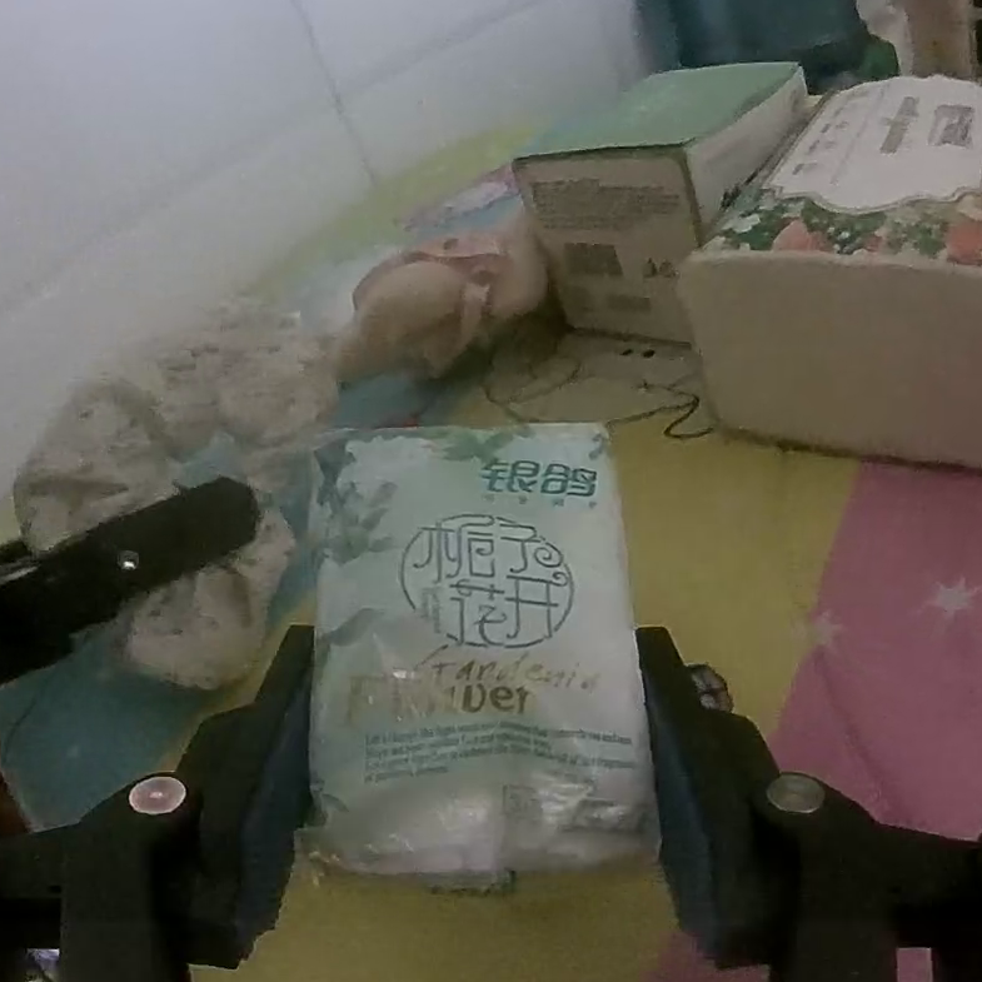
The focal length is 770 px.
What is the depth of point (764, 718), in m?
0.129
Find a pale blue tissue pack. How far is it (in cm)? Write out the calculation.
Position in the image: (482, 654)
Opposite edges: (313, 661), (637, 655)
Apparent span = √((637 − 313)² + (661 − 655)²) = 324 px
Real span ≈ 4.4 cm
Depth = focal length × real span ÷ apparent span = 770 × 4.4 ÷ 324 = 10.5 cm
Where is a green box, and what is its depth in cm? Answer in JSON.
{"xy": [651, 192], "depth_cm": 20.1}
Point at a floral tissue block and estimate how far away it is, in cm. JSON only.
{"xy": [888, 267], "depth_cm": 13.3}
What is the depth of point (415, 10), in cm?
56.4
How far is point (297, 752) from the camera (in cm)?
9.1
